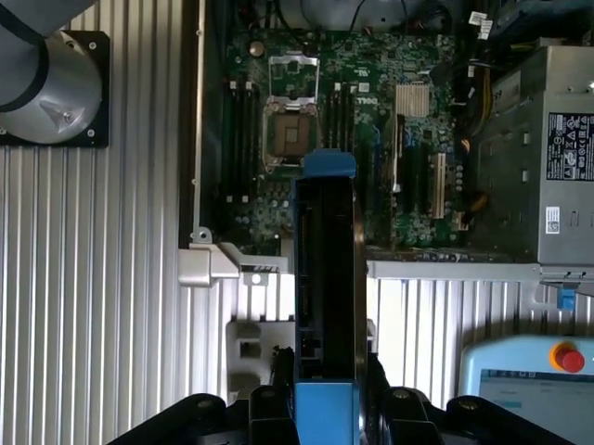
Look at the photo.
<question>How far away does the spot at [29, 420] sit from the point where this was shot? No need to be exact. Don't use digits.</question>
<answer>five hundred seven millimetres</answer>
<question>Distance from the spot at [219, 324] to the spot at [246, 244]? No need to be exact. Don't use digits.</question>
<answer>one hundred twenty-one millimetres</answer>
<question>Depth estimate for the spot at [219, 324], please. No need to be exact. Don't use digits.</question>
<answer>five hundred four millimetres</answer>
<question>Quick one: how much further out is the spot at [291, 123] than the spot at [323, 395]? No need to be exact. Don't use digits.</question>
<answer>three hundred sixty-eight millimetres</answer>
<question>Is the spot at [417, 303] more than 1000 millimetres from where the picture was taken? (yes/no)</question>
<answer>no</answer>
